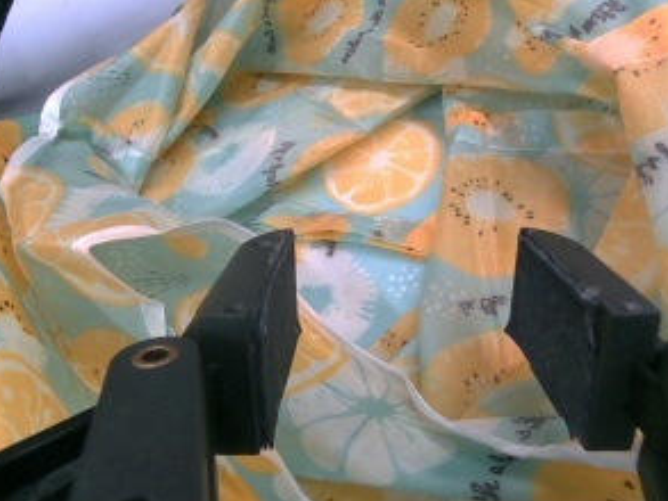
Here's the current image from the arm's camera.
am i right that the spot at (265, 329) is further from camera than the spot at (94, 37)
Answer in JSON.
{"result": false}
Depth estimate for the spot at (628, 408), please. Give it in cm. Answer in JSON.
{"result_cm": 7}
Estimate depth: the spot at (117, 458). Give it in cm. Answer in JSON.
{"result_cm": 6}
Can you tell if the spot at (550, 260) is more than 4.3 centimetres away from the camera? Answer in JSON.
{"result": true}
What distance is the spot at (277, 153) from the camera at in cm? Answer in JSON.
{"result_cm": 19}
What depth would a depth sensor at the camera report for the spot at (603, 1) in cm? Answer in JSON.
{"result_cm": 12}
